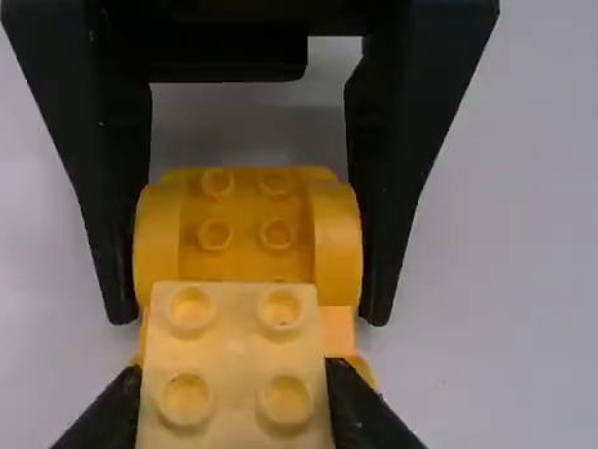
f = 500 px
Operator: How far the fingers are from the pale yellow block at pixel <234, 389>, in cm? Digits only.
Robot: 1.1
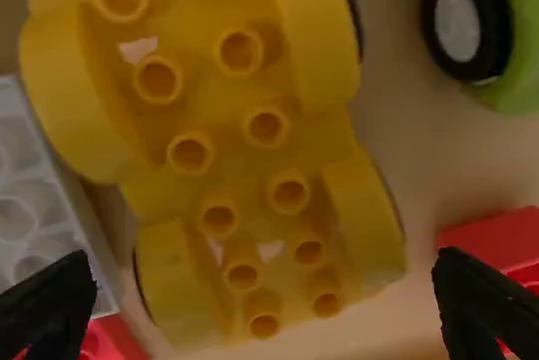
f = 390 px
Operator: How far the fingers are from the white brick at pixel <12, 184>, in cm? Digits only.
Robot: 6.3
